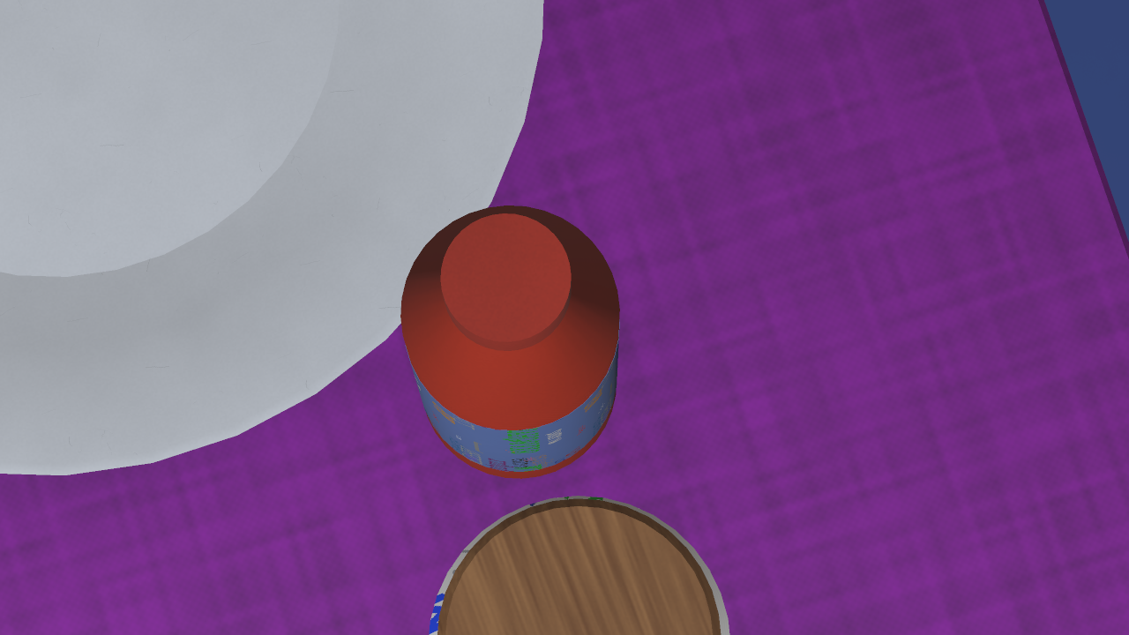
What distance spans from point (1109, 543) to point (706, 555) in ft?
0.355

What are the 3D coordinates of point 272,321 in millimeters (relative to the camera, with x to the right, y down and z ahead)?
(-78, 1, 1004)

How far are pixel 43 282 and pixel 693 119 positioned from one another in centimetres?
18.3

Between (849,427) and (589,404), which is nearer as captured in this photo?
(589,404)

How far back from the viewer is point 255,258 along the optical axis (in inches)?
39.87

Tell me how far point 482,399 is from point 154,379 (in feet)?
0.453

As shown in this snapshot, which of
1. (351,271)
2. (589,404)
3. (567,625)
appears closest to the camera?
(567,625)

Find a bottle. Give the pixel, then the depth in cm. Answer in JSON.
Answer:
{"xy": [513, 339], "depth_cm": 85.7}

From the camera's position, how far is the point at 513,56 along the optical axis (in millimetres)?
1009

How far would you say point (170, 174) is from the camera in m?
1.021

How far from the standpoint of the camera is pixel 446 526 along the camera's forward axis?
1.009 m

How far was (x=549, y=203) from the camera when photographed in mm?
1023

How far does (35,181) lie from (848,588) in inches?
9.72

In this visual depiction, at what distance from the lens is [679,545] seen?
2.844 ft

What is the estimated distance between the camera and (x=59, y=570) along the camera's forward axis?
1.007m

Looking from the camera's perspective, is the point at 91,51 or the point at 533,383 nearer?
the point at 533,383

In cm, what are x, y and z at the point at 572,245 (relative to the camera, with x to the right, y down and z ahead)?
(0.2, -1.7, 89.6)

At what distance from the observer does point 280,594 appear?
39.60 inches
